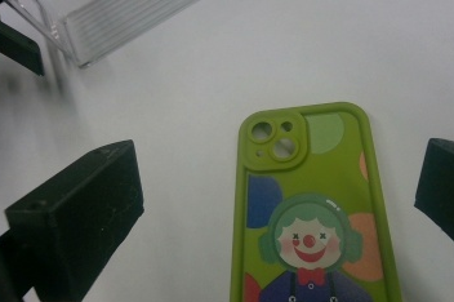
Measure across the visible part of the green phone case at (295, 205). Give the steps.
Physical size ≈ 7.4 cm
Edges: (235, 205), (383, 205)
Apparent size = 383 − 235 = 148 px
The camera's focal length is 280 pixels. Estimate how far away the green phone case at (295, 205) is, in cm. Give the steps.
Depth = focal length × physical size / apparent size = 280 × 7.4 / 148 = 14.0 cm
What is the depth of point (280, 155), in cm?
15.7
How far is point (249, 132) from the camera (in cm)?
16.7
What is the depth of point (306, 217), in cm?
14.0
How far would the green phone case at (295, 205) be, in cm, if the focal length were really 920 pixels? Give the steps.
Depth = focal length × physical size / apparent size = 920 × 7.4 / 148 = 46.0 cm
